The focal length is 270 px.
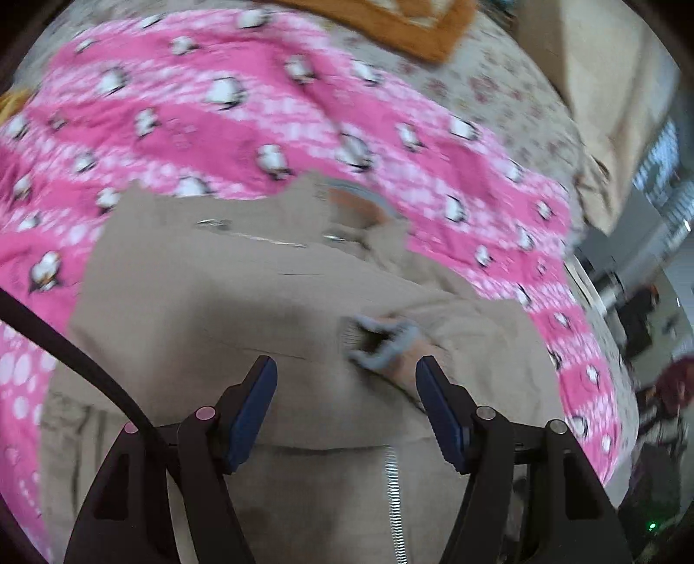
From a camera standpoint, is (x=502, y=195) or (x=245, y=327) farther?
(x=502, y=195)

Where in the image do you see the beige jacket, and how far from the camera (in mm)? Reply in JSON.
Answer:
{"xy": [243, 313], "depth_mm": 169}

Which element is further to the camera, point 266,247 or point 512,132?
point 512,132

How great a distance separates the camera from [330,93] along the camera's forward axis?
265 mm

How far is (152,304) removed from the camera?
0.142m

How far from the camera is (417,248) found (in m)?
0.393

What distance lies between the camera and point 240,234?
21.7cm

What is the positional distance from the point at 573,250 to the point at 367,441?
94.6 centimetres

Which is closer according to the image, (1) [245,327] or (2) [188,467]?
(2) [188,467]

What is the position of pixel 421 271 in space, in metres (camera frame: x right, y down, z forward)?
(0.095, -0.025, 0.329)

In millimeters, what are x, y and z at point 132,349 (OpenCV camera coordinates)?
(-127, 35, 117)

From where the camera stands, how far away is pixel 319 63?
0.241 m

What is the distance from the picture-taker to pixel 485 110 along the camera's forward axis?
0.359 meters

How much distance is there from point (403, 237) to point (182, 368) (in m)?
0.263

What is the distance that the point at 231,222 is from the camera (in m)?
0.222

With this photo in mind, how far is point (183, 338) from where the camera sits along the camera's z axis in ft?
0.454

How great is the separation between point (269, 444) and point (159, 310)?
10.8 centimetres

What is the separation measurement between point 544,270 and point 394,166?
0.424m
